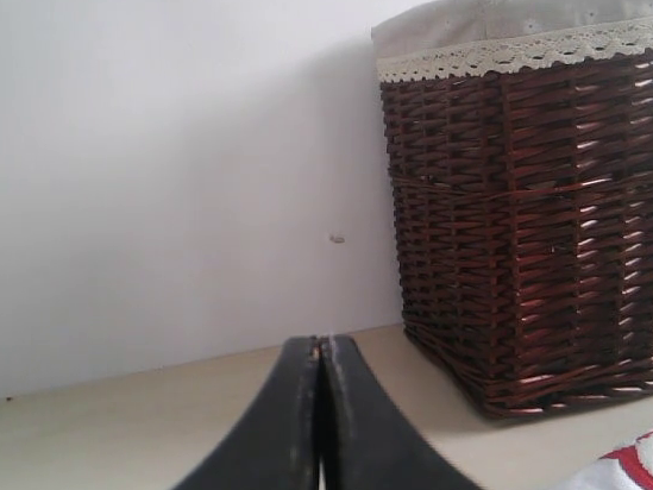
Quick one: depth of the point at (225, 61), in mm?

621 mm.

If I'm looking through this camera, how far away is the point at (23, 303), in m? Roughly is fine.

0.65 m.

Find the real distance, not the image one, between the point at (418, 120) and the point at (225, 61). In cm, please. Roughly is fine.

22 cm.

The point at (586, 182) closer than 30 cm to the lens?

Nope.

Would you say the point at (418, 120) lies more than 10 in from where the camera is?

Yep.

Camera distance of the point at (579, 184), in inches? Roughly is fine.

18 in.

